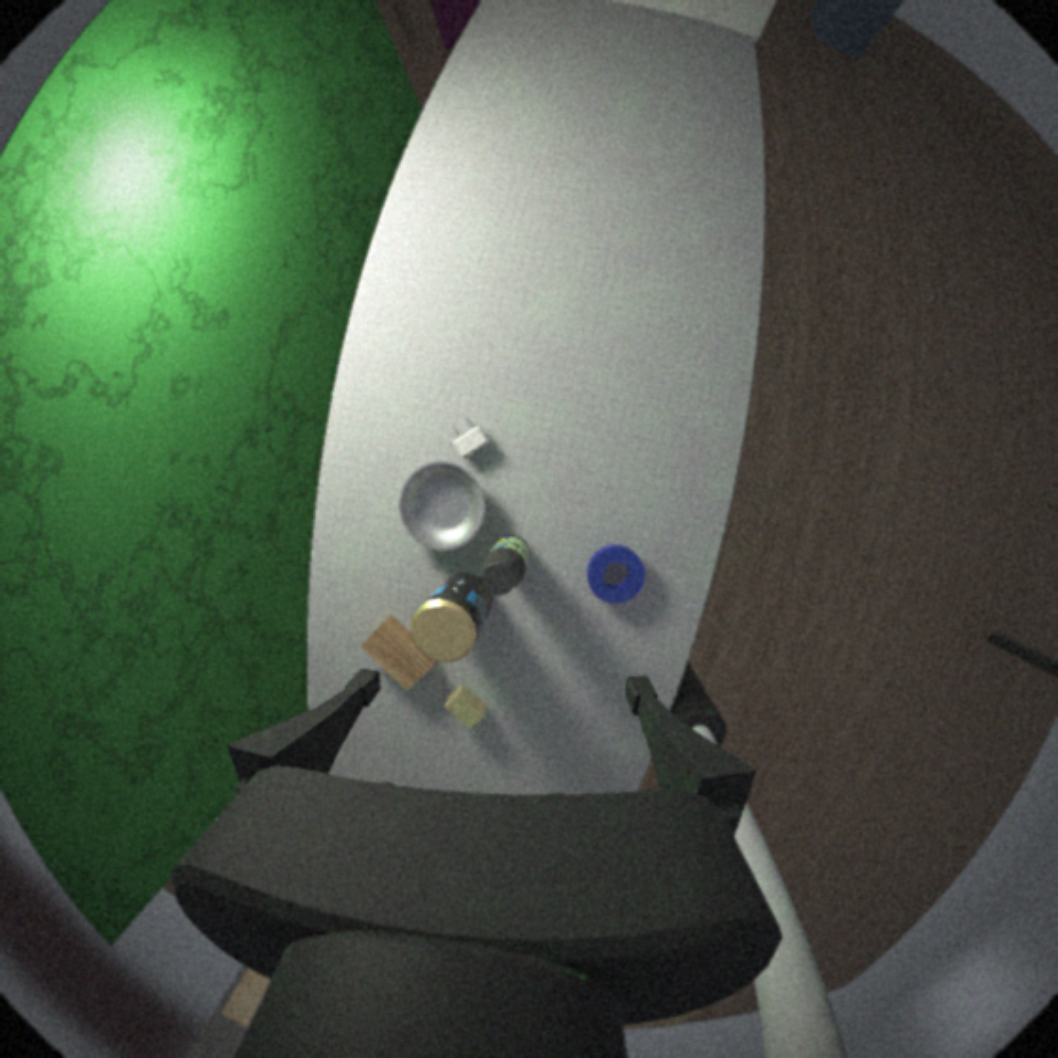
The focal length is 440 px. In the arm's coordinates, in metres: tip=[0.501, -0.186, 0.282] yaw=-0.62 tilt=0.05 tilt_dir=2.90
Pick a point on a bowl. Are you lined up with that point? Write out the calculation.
Bowl: at (441, 505)
Spot straight below the gripper: (540, 535)
Offset right in the image ≈ -0.117 m
Offset up in the image ≈ 0.035 m
Image right, in the arm's axes = (cos(yaw), sin(yaw)) = (cos(-0.62), sin(-0.62)) = (0.814, -0.581)
Image up, in the arm's axes = (-sin(yaw), cos(yaw)) = (0.581, 0.814)
Move = offset right · image right + offset up · image up = -0.117 · (0.814, -0.581) + 0.035 · (0.581, 0.814) = (-0.075, 0.096) m
New position = tip + move = (0.501, -0.186) + (-0.075, 0.096) = (0.426, -0.090) m
Distance to move = √((-0.075)² + 0.096²) = 0.122 m
Lined up (within 0.02 m)? 0.122 ≥ 0.02, so no
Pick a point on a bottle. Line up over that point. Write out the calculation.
Bottle: at (505, 565)
Spot straight below the gripper: (540, 535)
Offset right in the image ≈ -0.026 m
Offset up in the image ≈ -0.009 m
Image right, in the arm's axes = (cos(yaw), sin(yaw)) = (cos(-0.62), sin(-0.62)) = (0.814, -0.581)
Image up, in the arm's axes = (-sin(yaw), cos(yaw)) = (0.581, 0.814)
Move = offset right · image right + offset up · image up = -0.026 · (0.814, -0.581) + (-0.009) · (0.581, 0.814) = (-0.026, 0.008) m
New position = tip + move = (0.501, -0.186) + (-0.026, 0.008) = (0.475, -0.178) m
Distance to move = √((-0.026)² + 0.008²) = 0.027 m
Already lined up (within 0.02 m)? 0.027 ≥ 0.02, so no
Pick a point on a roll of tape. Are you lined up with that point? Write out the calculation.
Roll of tape: at (626, 586)
Spot straight below the gripper: (540, 535)
Offset right in the image ≈ 0.101 m
Offset up in the image ≈ -0.056 m
Image right, in the arm's axes = (cos(yaw), sin(yaw)) = (cos(-0.62), sin(-0.62)) = (0.814, -0.581)
Image up, in the arm's axes = (-sin(yaw), cos(yaw)) = (0.581, 0.814)
Move = offset right · image right + offset up · image up = 0.101 · (0.814, -0.581) + (-0.056) · (0.581, 0.814) = (0.050, -0.104) m
New position = tip + move = (0.501, -0.186) + (0.050, -0.104) = (0.551, -0.290) m
Distance to move = √(0.050² + (-0.104)²) = 0.115 m
Lined up (within 0.02 m)? 0.115 ≥ 0.02, so no
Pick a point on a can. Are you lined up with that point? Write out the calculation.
Can: at (452, 618)
Spot straight below the gripper: (540, 535)
Offset right in the image ≈ -0.077 m
Offset up in the image ≈ -0.062 m
Image right, in the arm's axes = (cos(yaw), sin(yaw)) = (cos(-0.62), sin(-0.62)) = (0.814, -0.581)
Image up, in the arm's axes = (-sin(yaw), cos(yaw)) = (0.581, 0.814)
Move = offset right · image right + offset up · image up = -0.077 · (0.814, -0.581) + (-0.062) · (0.581, 0.814) = (-0.099, -0.006) m
New position = tip + move = (0.501, -0.186) + (-0.099, -0.006) = (0.402, -0.192) m
Distance to move = √((-0.099)² + (-0.006)²) = 0.099 m
Lined up (within 0.02 m)? 0.099 ≥ 0.02, so no
